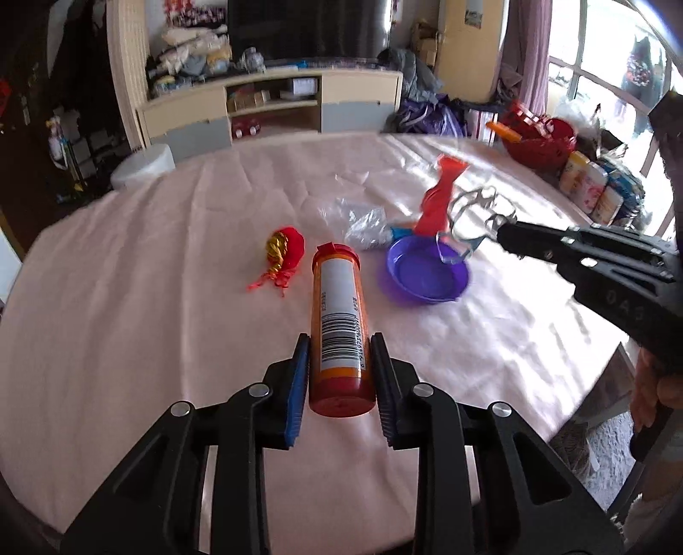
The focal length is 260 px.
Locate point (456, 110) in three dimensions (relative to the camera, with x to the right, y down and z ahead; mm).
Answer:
(749, -1075, 1359)

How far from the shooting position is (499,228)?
0.139 metres

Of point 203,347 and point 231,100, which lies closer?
point 203,347

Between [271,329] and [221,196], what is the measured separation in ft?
0.684

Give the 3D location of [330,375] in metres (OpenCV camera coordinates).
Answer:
(-0.004, 0.038, 0.095)

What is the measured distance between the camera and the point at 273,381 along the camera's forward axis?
0.274 feet

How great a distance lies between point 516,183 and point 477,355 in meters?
0.371

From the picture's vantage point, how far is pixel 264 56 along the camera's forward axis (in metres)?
1.139

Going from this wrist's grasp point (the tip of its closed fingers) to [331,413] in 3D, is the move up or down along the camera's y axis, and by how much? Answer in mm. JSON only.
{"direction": "down", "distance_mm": 23}

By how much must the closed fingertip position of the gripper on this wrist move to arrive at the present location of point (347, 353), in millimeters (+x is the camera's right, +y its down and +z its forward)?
(2, -3, -29)

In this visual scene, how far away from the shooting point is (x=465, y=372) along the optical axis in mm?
165

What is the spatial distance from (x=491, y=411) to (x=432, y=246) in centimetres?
19.7

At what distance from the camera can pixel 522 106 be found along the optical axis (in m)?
0.446

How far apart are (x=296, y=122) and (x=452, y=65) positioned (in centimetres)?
116.5

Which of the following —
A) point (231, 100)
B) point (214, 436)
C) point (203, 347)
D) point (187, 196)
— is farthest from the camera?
point (231, 100)

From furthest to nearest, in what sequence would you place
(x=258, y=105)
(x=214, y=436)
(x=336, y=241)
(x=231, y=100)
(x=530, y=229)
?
1. (x=258, y=105)
2. (x=231, y=100)
3. (x=336, y=241)
4. (x=530, y=229)
5. (x=214, y=436)

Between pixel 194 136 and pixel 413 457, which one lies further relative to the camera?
pixel 194 136

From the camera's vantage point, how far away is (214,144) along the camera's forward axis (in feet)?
3.860

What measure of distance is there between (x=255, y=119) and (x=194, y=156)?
0.419 meters

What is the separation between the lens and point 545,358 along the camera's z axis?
0.549 ft

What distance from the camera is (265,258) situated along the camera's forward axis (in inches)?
9.10

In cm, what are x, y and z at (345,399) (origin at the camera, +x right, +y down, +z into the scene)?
(0.1, 4.6, 9.0)

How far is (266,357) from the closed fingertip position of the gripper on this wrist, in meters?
0.068

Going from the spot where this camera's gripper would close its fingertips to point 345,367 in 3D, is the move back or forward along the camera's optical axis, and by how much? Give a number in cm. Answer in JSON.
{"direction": "back", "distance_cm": 3.4}

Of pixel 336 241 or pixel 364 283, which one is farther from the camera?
pixel 336 241

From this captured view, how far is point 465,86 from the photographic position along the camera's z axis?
133.5cm

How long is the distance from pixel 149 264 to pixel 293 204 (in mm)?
175
